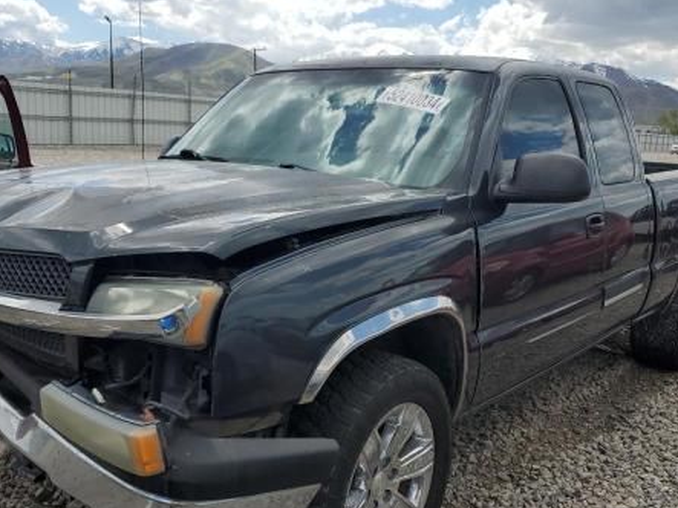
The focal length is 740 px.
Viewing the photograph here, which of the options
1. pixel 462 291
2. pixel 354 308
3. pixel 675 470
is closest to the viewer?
pixel 354 308

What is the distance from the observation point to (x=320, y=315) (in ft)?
6.67

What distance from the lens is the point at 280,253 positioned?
6.85 ft

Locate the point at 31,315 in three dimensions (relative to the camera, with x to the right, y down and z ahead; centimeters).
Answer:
(-83, 17, 197)

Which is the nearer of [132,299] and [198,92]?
[132,299]

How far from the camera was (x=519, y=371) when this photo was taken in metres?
3.20

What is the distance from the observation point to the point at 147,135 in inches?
1415

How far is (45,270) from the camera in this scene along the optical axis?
6.64ft

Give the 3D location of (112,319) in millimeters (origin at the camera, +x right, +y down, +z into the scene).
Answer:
(-567, 163, 1832)

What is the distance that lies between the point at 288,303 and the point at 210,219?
13.3 inches

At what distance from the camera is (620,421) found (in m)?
4.26

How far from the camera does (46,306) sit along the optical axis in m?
1.96

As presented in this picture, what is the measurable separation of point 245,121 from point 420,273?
152cm

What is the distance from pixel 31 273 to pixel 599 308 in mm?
2720

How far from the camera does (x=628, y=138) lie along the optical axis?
14.2 feet

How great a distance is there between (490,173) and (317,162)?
698mm

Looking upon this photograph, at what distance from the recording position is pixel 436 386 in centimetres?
244

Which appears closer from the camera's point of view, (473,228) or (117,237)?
(117,237)

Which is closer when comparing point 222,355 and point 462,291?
point 222,355

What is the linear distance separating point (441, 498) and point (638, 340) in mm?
3023

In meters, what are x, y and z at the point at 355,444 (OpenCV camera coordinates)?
(0.05, 0.55, 2.13)

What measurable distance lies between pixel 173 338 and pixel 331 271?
0.52 metres

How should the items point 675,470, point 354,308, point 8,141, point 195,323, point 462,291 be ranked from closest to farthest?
point 195,323 → point 354,308 → point 462,291 → point 675,470 → point 8,141
